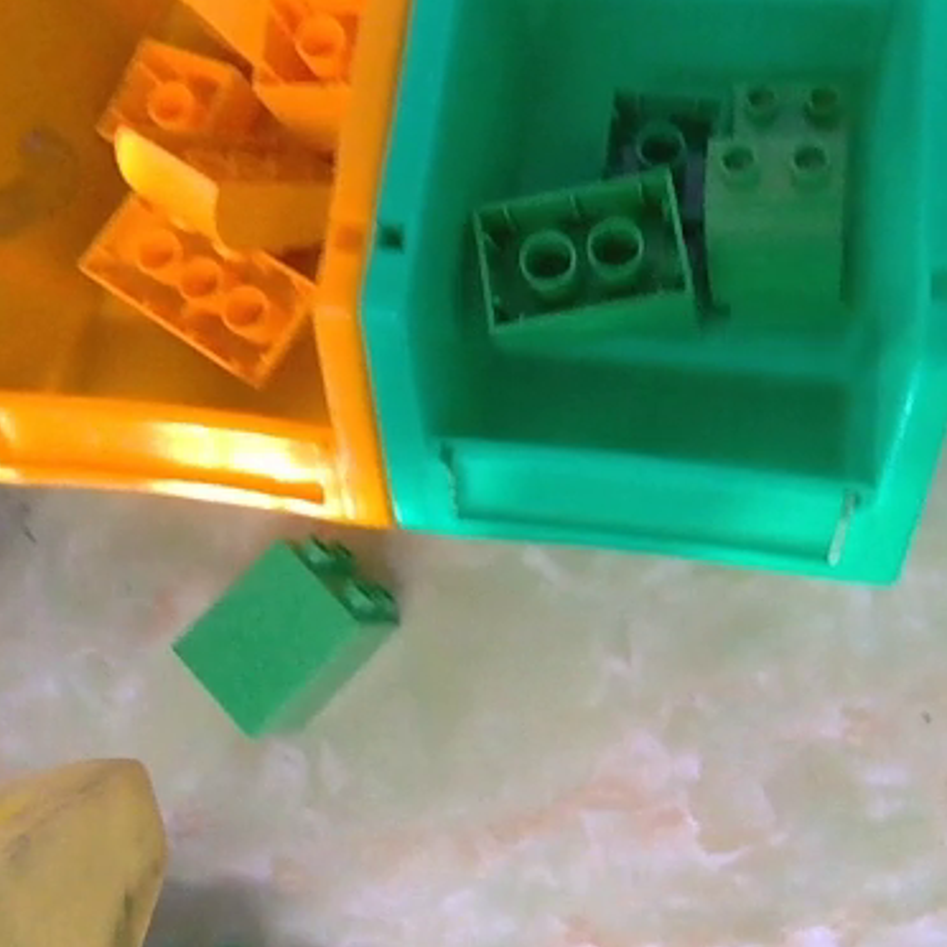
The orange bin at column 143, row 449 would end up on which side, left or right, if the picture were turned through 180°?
right
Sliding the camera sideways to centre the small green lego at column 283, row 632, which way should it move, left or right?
left
